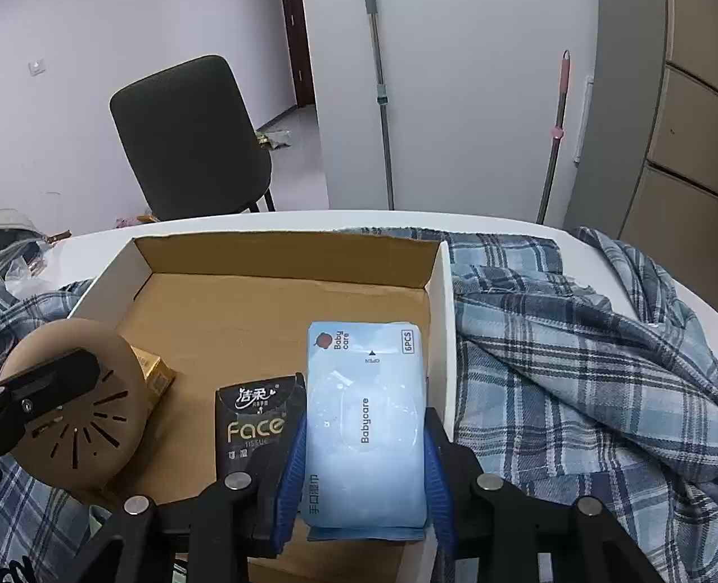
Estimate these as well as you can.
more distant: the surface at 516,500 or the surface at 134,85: The surface at 134,85.
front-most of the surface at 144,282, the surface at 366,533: The surface at 366,533.
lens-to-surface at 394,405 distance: 0.107 m.
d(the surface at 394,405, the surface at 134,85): 0.976 m.
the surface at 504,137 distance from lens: 1.042 m.
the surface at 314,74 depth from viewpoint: 1.044 m.
